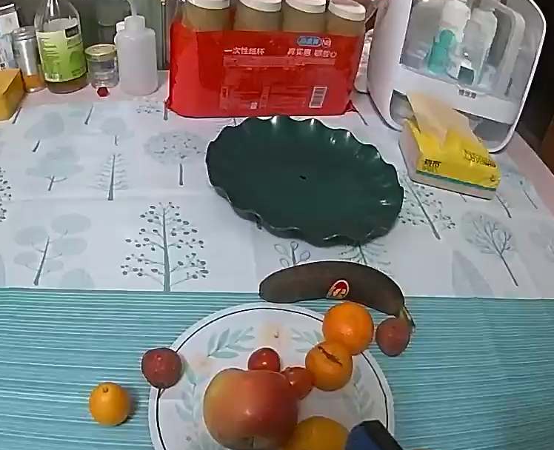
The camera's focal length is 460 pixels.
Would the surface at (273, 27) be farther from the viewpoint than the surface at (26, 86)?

no

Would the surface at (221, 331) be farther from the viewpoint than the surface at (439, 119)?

no

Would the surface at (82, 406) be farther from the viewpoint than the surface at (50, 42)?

no

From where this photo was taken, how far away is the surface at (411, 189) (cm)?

approximately 60.6 cm

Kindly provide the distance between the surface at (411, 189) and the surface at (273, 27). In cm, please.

approximately 27.9 cm

